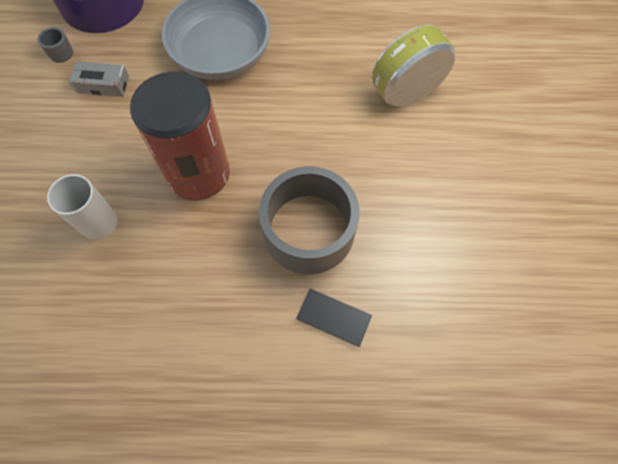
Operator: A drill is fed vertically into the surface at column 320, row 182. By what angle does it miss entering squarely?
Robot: 90°.
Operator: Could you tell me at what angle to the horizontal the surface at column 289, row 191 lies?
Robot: 90°.
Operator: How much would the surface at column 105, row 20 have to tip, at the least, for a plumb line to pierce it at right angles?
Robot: 90°.
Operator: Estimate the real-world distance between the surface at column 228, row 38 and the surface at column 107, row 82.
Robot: 15 cm.
